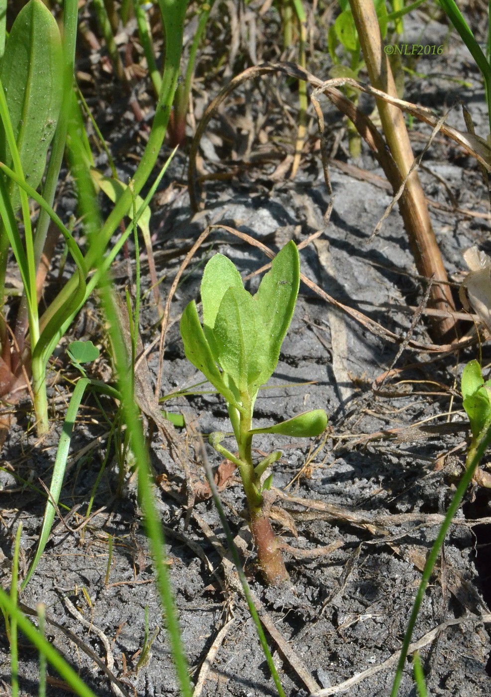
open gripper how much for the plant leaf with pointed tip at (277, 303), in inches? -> Close to 0.3in.
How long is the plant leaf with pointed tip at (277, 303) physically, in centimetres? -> I make the plant leaf with pointed tip at (277, 303) about 3.0cm.
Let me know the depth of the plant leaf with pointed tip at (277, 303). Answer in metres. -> Maybe 0.184m.
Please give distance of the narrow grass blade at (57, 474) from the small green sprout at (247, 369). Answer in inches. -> Straight line: 2.2in.
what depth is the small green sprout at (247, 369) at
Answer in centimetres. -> 18.2cm from the camera.
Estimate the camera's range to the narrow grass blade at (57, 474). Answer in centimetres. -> Roughly 20.6cm.
